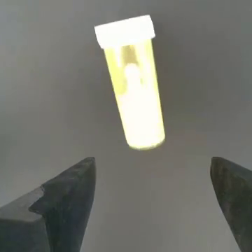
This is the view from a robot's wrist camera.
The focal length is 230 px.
fingers -> the yellow bottle @ (130, 84): lateral, vertical, depth? Give it in cm. Reply in plain English. 1.0 centimeters left, 3.7 centimeters up and 1.8 centimeters forward to reach the yellow bottle @ (130, 84).
